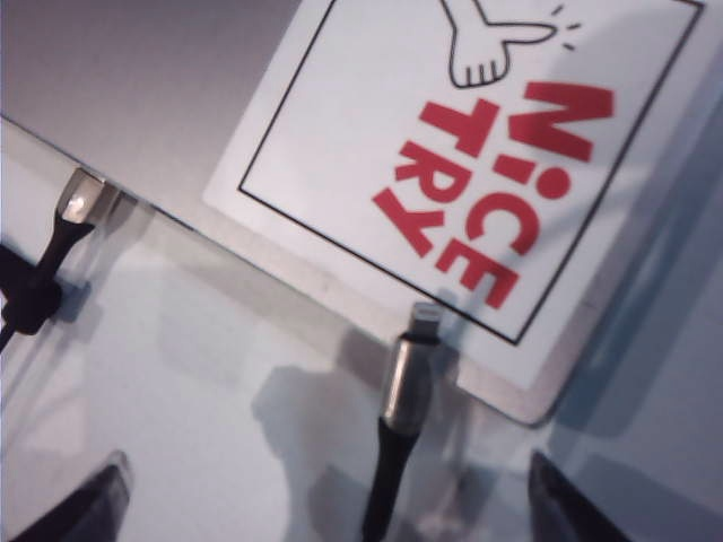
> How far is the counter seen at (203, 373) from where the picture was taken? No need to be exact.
6 inches
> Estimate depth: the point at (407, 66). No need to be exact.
5 inches
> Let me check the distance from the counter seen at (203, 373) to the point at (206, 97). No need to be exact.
3 inches
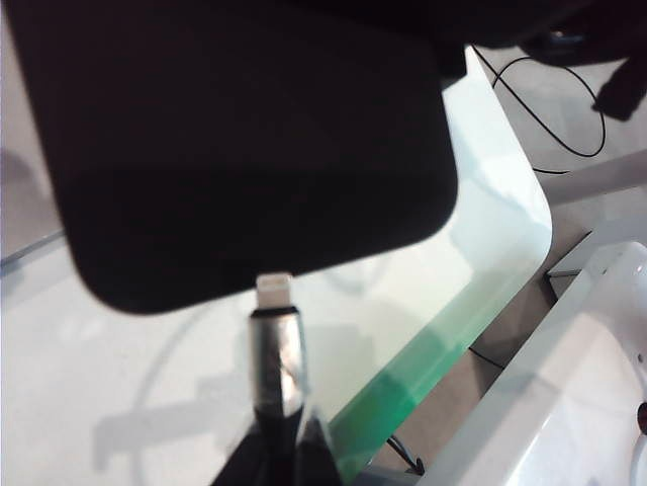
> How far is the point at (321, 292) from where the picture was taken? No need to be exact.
11 inches
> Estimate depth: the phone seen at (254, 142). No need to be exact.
4 inches
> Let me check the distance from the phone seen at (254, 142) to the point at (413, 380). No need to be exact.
9 inches
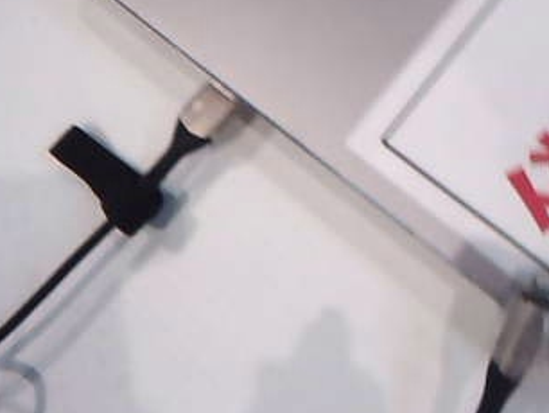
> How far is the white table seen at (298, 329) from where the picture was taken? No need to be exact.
10 inches
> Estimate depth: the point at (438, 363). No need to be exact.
9 inches
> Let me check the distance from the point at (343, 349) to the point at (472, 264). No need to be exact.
2 inches
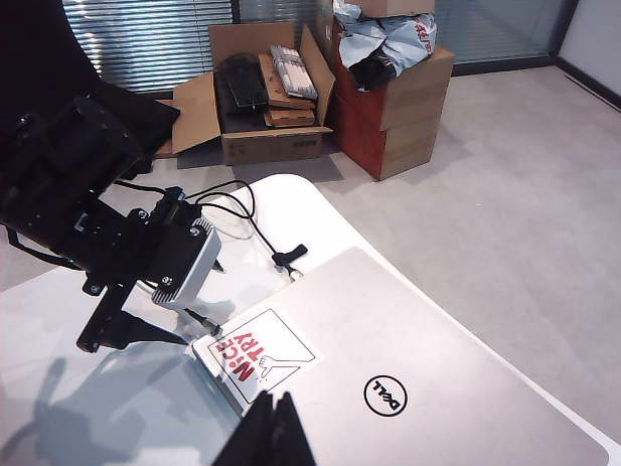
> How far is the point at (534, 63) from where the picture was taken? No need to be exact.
105 inches
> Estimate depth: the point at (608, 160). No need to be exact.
78 inches
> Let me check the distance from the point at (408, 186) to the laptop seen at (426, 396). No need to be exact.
57 inches
